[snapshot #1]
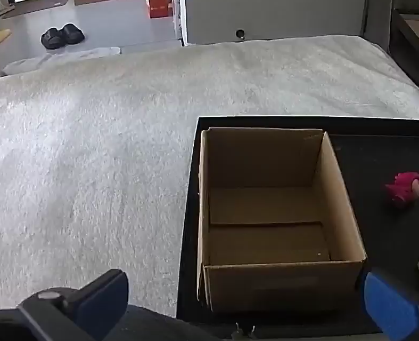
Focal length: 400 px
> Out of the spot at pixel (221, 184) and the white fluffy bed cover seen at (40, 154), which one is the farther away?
the white fluffy bed cover seen at (40, 154)
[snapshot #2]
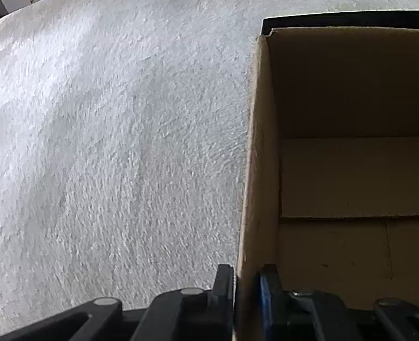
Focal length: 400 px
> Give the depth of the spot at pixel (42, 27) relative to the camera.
approx. 53.0 cm
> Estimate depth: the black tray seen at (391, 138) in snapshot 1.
approx. 54.1 cm
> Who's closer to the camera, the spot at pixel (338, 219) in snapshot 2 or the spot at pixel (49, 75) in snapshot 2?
the spot at pixel (338, 219) in snapshot 2
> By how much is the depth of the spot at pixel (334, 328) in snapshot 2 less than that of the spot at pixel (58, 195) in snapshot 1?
41.3 cm
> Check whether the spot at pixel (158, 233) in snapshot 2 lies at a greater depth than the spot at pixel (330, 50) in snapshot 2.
yes
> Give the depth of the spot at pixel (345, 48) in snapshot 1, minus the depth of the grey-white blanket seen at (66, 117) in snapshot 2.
42.1 cm
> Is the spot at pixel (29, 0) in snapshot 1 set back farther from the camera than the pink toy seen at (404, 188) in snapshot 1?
yes
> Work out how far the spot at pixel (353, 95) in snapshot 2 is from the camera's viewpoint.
approx. 21.5 cm
